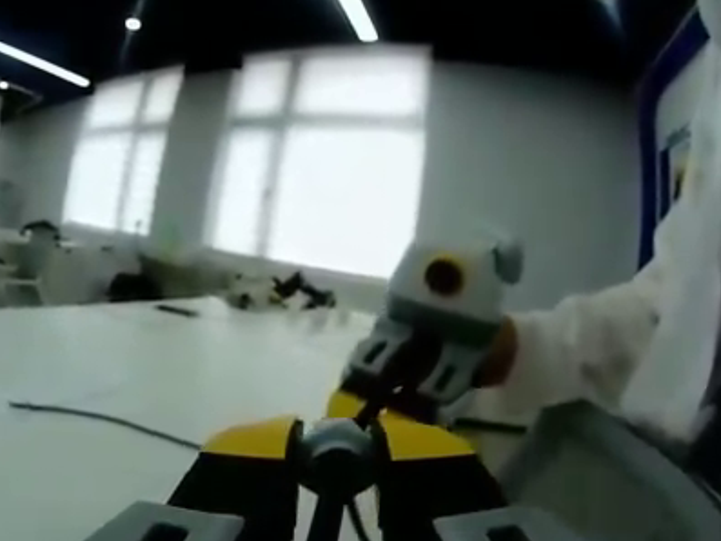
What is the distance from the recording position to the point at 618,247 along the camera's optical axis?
2.192m

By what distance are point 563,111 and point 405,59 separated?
47.86 inches

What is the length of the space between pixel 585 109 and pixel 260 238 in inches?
101.32

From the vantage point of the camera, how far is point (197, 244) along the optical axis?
9.465ft

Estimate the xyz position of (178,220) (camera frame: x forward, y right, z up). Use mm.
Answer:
(2921, -1502, 404)

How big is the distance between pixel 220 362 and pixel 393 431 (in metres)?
0.914

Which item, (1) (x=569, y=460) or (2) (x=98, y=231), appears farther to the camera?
(2) (x=98, y=231)

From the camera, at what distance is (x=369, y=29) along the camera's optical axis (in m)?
2.224

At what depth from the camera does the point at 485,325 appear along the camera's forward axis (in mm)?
243

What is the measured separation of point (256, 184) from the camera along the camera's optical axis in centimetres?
277.4

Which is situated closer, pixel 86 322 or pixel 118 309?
pixel 86 322

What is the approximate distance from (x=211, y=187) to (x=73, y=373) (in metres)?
2.507

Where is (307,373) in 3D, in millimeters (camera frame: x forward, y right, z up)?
(971, -134, -268)

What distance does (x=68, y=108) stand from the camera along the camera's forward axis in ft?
10.818

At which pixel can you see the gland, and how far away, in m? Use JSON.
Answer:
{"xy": [333, 440], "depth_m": 0.096}

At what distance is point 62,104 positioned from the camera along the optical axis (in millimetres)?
3332

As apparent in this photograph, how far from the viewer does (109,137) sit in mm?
3118

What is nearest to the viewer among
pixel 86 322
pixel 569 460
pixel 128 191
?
pixel 569 460
